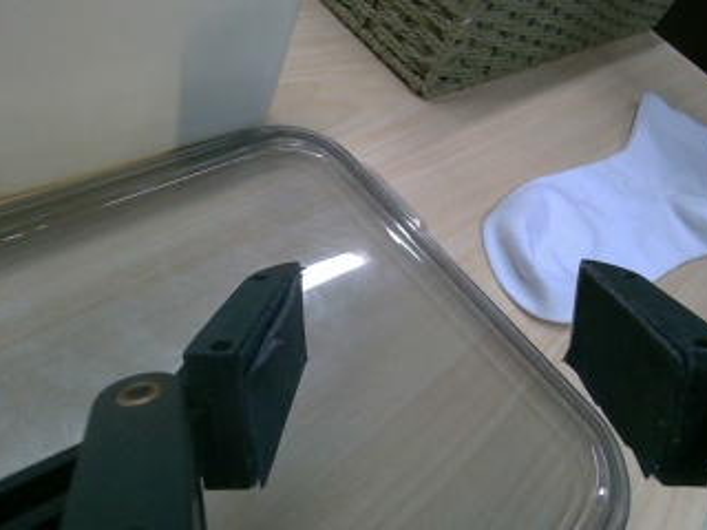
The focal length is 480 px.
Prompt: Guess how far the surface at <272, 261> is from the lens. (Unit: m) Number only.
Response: 0.179

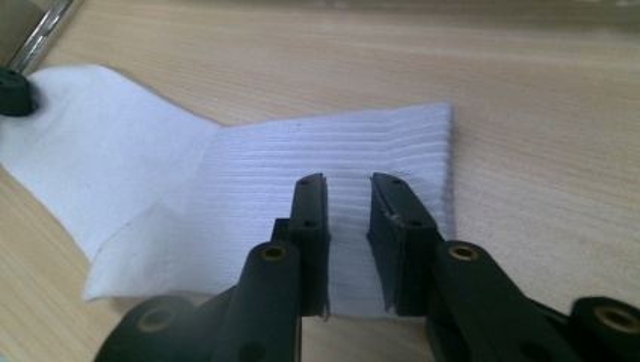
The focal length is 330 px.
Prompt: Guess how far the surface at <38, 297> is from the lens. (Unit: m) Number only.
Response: 0.155

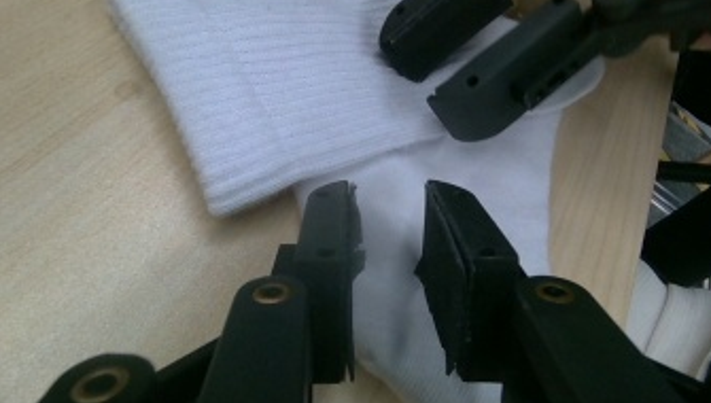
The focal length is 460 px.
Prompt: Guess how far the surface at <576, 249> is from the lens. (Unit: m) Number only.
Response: 0.147

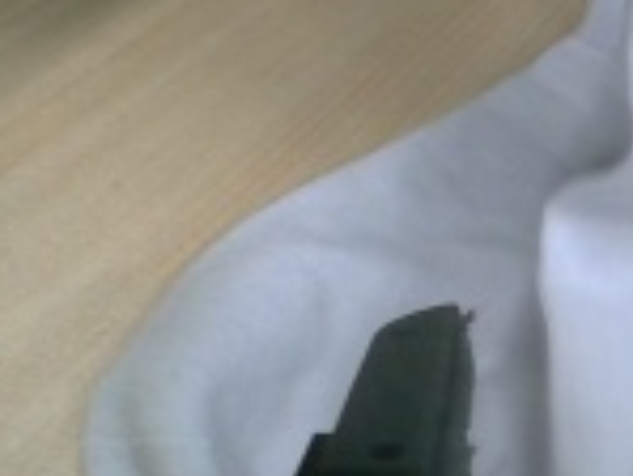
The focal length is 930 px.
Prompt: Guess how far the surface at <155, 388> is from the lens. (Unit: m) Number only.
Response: 0.149

